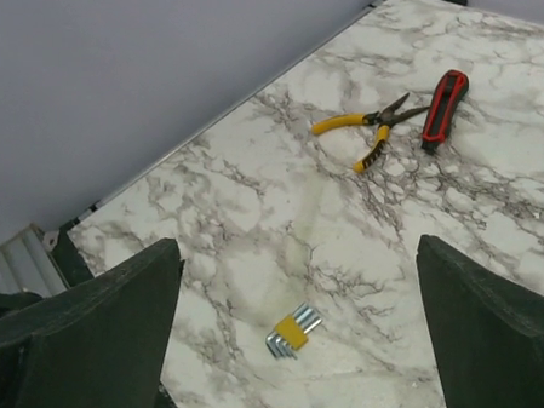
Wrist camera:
Quick check: how far is the surface at (11, 392) from the surface at (43, 104) (cm)? Roughly is fine.
Answer:
65 cm
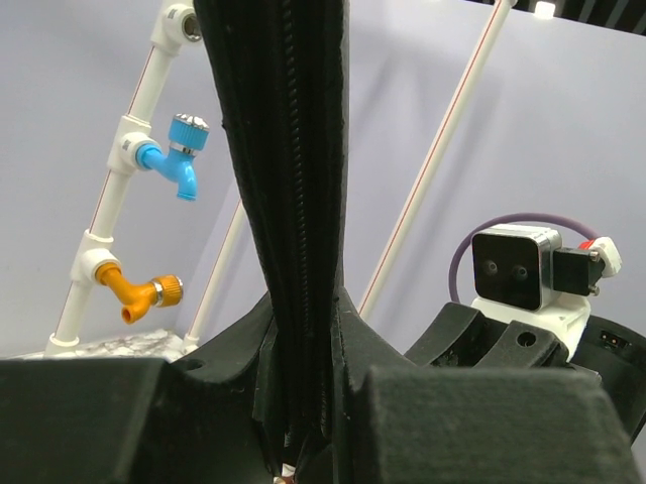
Quick check: how far is the surface at (293, 179) from the surface at (48, 264) (cm)? Roughly is fine.
Answer:
78 cm
